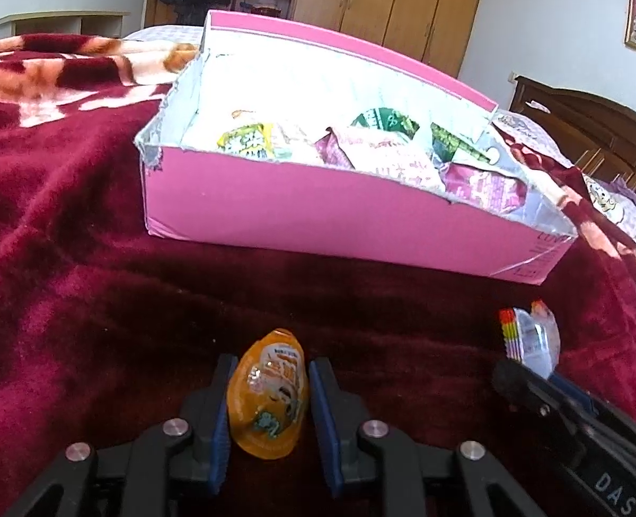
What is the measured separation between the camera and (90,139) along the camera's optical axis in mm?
141

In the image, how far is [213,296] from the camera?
123mm

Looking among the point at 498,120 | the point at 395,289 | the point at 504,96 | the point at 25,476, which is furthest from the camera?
the point at 504,96

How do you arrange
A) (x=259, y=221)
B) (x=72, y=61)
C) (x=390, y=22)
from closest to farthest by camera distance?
(x=259, y=221) → (x=72, y=61) → (x=390, y=22)

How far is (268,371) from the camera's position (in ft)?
0.33

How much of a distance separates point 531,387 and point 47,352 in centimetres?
20.1

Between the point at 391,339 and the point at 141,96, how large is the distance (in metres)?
0.29

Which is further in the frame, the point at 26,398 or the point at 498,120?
the point at 498,120

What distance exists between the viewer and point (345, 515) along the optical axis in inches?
3.30

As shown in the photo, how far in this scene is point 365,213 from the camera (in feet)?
0.46

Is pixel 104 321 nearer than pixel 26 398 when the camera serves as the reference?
No

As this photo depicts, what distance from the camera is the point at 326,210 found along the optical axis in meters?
0.14

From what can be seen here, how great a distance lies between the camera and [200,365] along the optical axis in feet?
0.36

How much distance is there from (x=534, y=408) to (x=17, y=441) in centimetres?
20.1

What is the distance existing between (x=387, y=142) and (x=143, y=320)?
6.37 inches

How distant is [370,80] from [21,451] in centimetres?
31.6

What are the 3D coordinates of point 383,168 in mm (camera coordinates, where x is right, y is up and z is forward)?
(37, 49, 173)

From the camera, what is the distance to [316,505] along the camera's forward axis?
0.278 feet

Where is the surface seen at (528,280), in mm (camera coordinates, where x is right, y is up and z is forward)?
(157, -13, 204)

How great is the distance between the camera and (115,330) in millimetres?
102

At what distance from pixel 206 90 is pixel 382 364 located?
0.776ft

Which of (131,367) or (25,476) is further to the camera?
(131,367)

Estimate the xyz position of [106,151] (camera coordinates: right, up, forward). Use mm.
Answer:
(-108, 59, 138)
